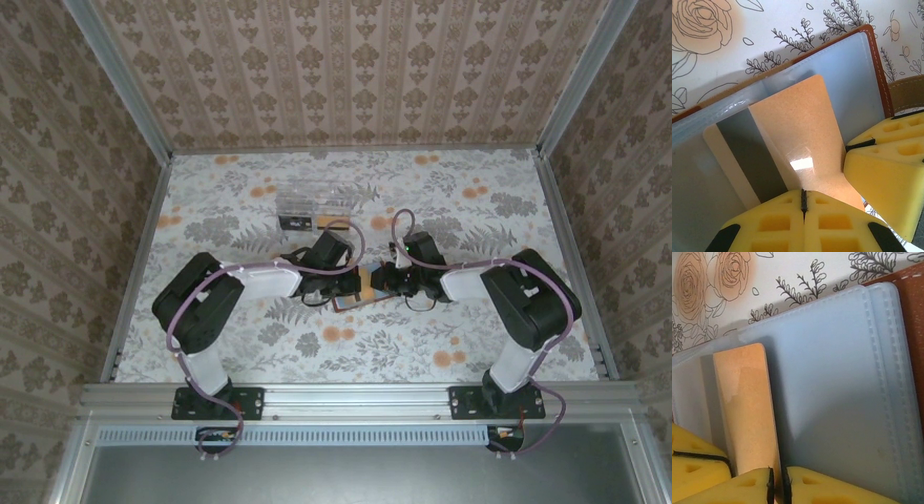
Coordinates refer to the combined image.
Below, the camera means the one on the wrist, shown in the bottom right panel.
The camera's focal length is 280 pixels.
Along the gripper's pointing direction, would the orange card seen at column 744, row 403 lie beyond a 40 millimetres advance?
No.
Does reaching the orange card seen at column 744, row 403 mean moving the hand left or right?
Left.
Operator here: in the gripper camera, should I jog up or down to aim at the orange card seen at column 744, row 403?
Up.
